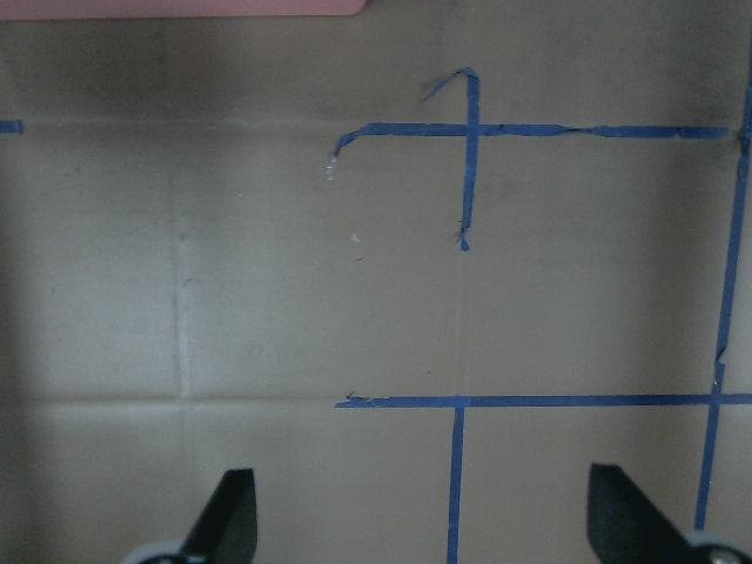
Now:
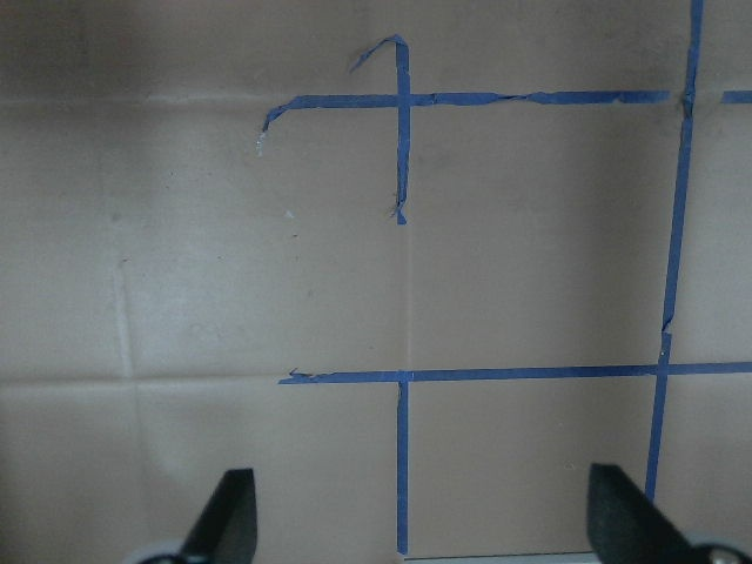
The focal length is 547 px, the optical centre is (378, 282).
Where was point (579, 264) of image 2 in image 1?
[637, 294]
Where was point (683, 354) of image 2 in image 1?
[735, 384]
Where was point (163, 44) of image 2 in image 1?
[241, 69]
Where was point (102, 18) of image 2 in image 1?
[183, 42]
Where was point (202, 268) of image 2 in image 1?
[266, 289]
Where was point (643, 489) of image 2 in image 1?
[693, 520]
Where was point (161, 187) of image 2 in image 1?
[230, 208]
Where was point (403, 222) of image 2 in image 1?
[466, 248]
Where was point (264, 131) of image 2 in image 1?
[336, 156]
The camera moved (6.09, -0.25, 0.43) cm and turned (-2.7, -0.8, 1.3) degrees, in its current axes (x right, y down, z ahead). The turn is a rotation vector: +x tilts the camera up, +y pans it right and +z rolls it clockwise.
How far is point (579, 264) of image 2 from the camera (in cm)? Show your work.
Match in image 1: (637, 294)
Lens distortion: small
Corrected for the turn = (637, 294) rotated by (2.7, 0.8, -1.3) degrees = (646, 262)
Parallax in x = 646 - 579 = 67 px
Pixels from centre = 646 - 378 = 268 px
Depth = (focal length * move right - pixels from centre * move ahead) / parallax = (547 * 6.09 - 268 * 0.43) / 67 = (3331.23 - 115.24) / 67 = 3215.99 / 67 = 48.0 cm
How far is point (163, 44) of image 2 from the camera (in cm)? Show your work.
Match in image 1: (241, 69)
Lens distortion: small
Corrected for the turn = (241, 69) rotated by (2.7, 0.8, -1.3) degrees = (241, 43)
Parallax in x = 241 - 163 = 78 px
Pixels from centre = 241 - 378 = -137 px
Depth = (focal length * move right - pixels from centre * move ahead) / parallax = (547 * 6.09 - (-137) * 0.43) / 78 = (3331.23 - (-58.91)) / 78 = 3390.14 / 78 = 43.5 cm
